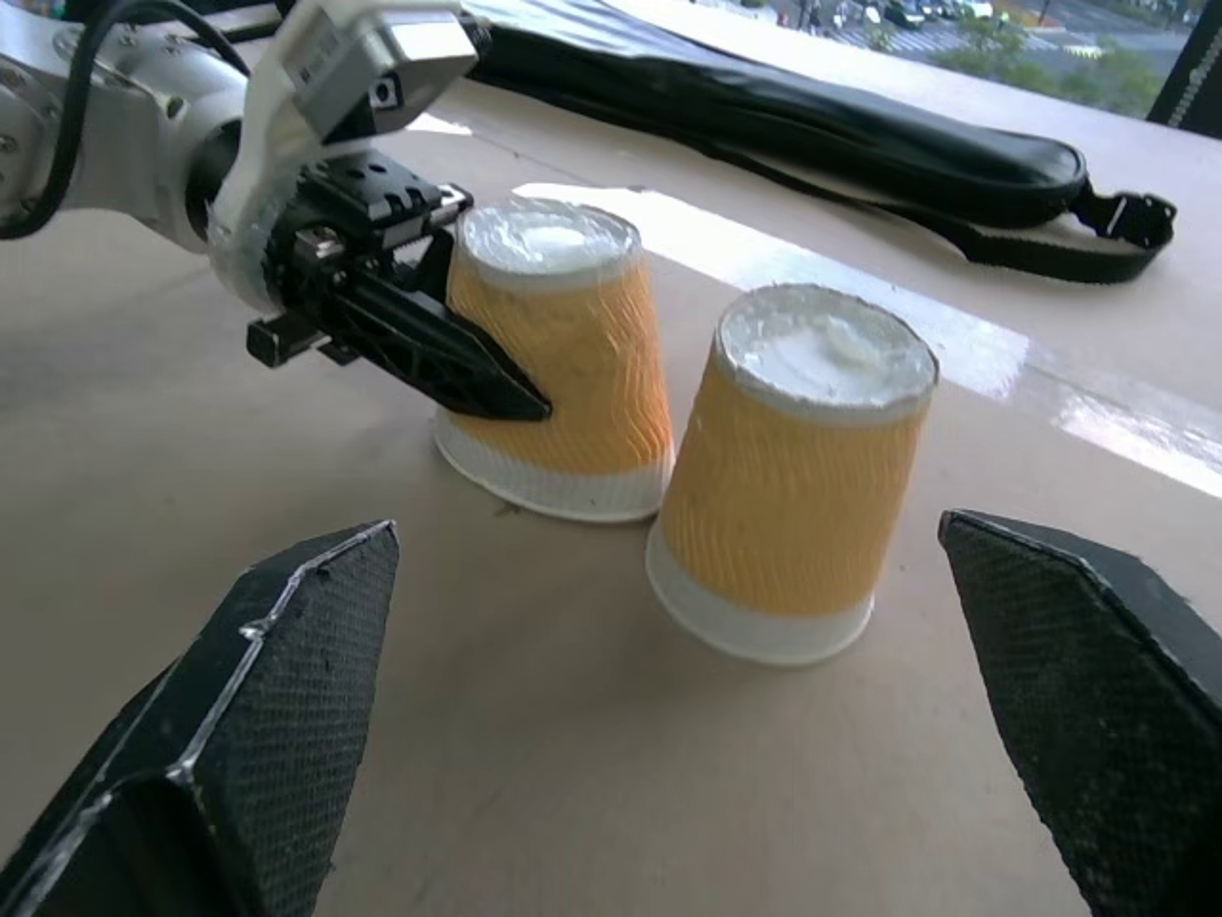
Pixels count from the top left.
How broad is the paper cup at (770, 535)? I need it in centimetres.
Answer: 5.5 centimetres.
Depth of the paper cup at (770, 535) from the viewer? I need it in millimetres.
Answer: 187 millimetres.
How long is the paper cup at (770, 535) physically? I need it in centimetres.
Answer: 9.9 centimetres.
